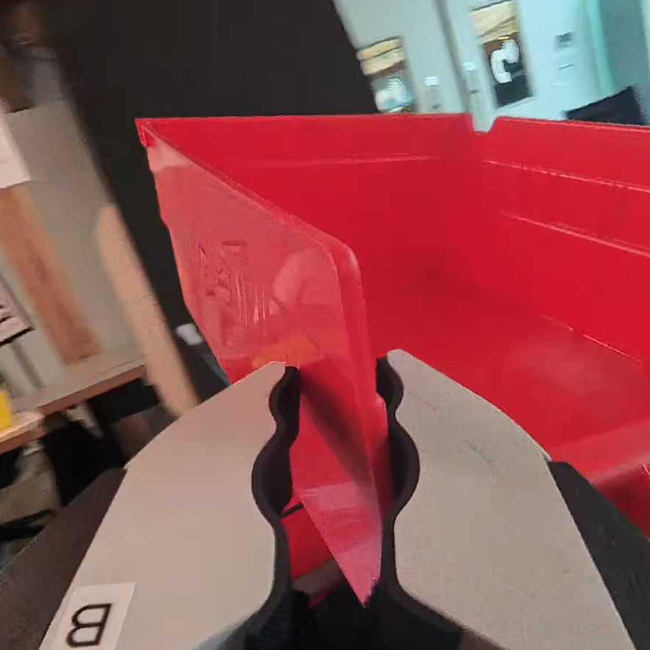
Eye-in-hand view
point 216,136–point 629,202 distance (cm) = 21
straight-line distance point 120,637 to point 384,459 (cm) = 6
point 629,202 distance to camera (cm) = 28
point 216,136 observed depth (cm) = 34
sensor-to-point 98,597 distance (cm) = 7
